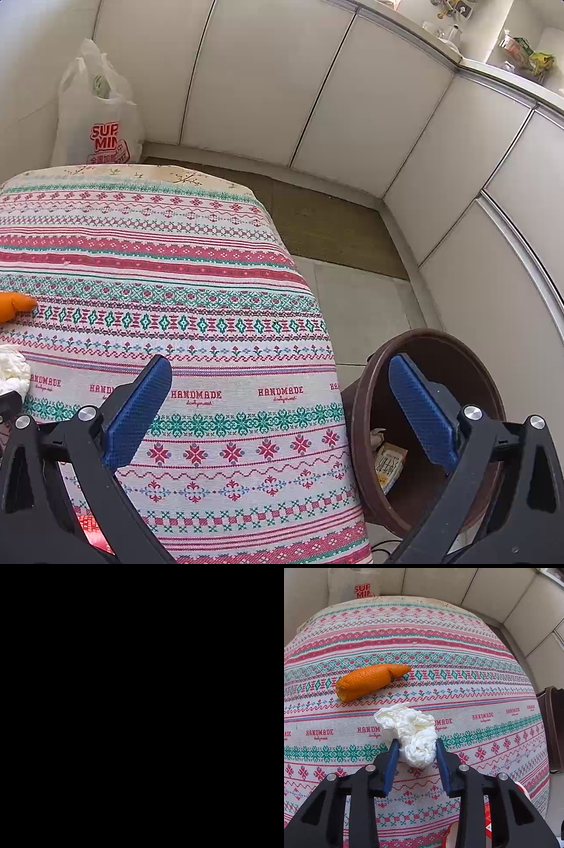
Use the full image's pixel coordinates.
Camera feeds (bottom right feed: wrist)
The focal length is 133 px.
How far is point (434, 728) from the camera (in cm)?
12.8
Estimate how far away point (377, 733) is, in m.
0.140
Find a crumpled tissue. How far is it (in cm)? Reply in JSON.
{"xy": [411, 734], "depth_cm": 11.9}
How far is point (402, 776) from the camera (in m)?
0.130
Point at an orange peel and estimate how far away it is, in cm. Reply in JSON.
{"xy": [370, 681], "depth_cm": 13.9}
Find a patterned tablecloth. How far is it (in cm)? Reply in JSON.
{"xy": [463, 658], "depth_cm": 20.4}
